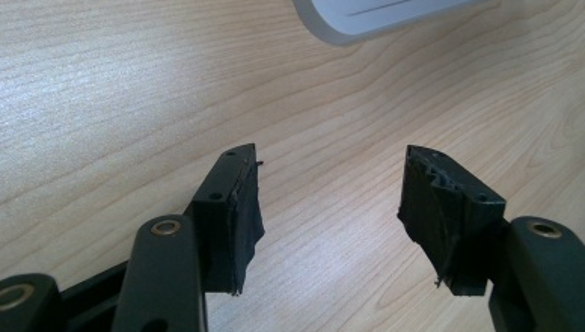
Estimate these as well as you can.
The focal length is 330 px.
1. camera-to-spot at (293, 168) minus camera-to-spot at (6, 115)? (Unit: cm) Return JSON.
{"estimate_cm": 5.1}
2. From the camera's viewpoint, is the spot at (115, 293) closer in than the spot at (311, 62)? Return JSON.
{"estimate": true}
3. Quick one: the spot at (260, 76) or the spot at (511, 175), which is farther out from the camera? Return JSON.
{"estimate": "spot at (511, 175)"}
